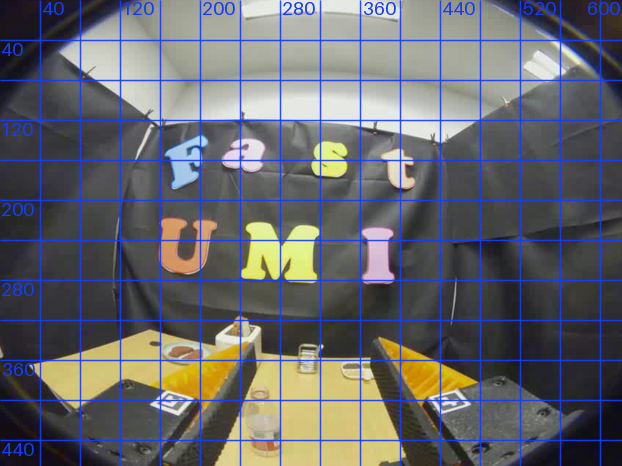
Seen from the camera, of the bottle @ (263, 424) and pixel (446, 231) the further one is pixel (446, 231).
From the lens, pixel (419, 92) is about 1616 mm away.
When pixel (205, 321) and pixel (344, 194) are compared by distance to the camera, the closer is pixel (205, 321).
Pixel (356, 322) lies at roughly 1000 mm from the camera.
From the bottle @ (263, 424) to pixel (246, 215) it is 1038 mm.
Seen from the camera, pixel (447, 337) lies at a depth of 958 mm.
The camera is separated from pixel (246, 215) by 1160 mm.
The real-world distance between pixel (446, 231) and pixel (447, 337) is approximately 627 mm.
